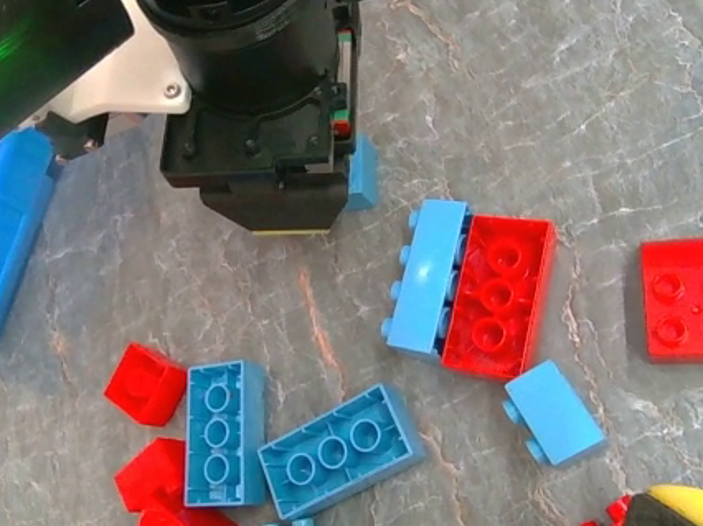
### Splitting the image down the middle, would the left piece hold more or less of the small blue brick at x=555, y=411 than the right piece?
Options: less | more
less

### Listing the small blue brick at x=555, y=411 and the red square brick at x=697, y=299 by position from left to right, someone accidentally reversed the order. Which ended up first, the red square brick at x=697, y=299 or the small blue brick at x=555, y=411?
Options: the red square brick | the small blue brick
the red square brick

